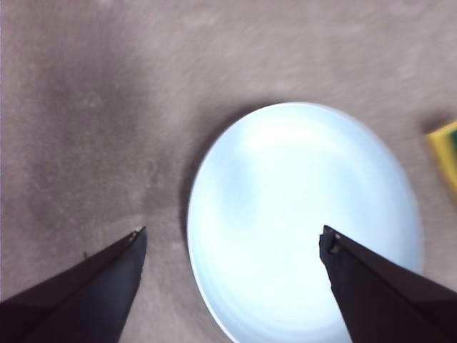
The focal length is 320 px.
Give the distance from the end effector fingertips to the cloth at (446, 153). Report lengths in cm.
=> 30.1cm
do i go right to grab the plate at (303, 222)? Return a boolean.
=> true
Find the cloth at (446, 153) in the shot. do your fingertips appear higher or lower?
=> lower
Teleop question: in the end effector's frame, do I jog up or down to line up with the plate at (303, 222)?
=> down
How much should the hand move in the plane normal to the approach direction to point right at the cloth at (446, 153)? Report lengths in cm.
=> 21.4cm right / 2.6cm down
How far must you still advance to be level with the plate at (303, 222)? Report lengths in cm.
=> 13.9cm
